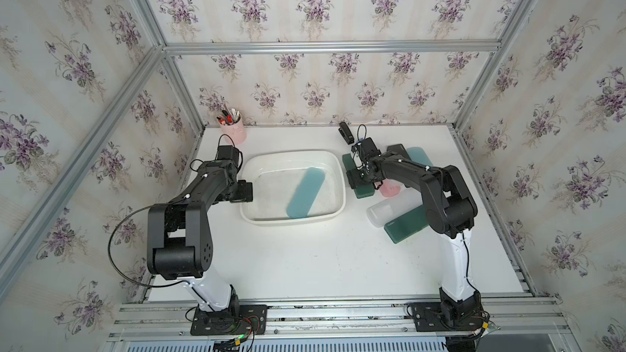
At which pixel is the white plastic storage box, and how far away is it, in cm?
(276, 175), 106.0 cm
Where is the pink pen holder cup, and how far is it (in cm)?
(237, 130), 109.9 cm
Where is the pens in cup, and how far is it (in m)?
(225, 119), 1.080 m
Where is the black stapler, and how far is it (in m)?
(345, 132), 1.163 m
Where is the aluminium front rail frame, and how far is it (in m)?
(522, 328), 0.742 m
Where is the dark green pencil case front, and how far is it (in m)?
(399, 229), 0.909 m
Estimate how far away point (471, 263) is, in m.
0.616
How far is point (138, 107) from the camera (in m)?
0.865
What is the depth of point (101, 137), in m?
0.665
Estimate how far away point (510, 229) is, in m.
0.962
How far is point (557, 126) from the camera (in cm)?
78.5
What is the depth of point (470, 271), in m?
0.629
